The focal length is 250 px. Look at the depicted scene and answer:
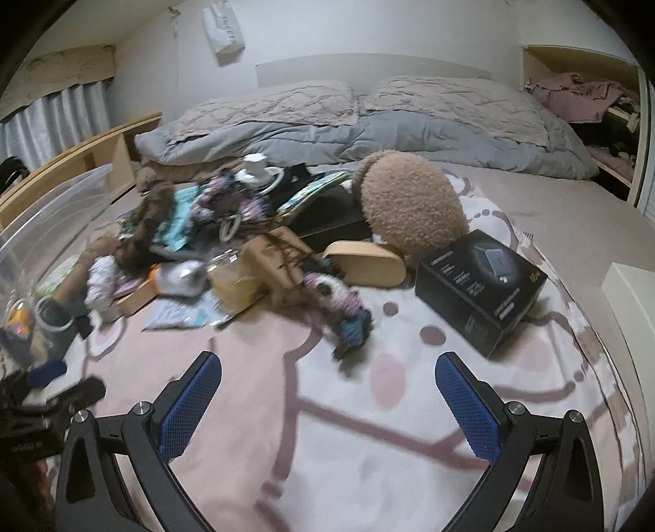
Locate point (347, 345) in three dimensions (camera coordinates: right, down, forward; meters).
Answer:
(0.014, 0.048, 0.189)

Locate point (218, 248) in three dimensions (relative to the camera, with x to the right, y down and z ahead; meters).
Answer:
(-0.118, -0.035, 0.250)

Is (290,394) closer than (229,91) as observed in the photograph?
Yes

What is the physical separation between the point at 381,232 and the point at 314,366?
0.462 ft

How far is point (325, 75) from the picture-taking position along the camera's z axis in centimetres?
83.9

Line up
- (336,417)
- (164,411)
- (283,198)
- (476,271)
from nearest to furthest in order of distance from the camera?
(164,411) → (336,417) → (476,271) → (283,198)

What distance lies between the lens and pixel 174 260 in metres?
0.257

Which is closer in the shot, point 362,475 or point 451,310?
point 362,475

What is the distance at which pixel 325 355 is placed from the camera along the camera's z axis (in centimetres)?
20.6

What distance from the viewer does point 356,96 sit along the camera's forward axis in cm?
66.5

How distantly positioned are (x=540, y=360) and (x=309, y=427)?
0.202 metres

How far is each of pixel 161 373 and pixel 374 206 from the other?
26.8 cm

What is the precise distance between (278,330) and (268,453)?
0.381 ft

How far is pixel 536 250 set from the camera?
247 mm

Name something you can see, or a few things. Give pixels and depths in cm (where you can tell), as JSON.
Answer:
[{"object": "wall packet", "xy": [223, 31]}, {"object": "black box", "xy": [481, 287], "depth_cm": 18.3}]

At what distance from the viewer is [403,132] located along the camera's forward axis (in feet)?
1.974

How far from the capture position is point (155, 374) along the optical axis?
7.75 inches

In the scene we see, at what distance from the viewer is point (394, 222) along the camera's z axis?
23.2 centimetres
